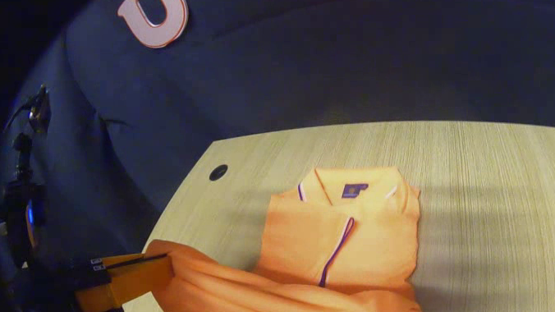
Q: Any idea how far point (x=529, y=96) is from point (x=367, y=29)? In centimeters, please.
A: 29.8 cm
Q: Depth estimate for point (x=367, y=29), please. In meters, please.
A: 0.353 m
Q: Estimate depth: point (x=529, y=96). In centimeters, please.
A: 28.4 cm
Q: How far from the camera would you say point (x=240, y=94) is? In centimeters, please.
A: 60.1 cm
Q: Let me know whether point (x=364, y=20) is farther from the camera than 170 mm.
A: Yes
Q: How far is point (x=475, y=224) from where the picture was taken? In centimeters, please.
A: 24.8 cm
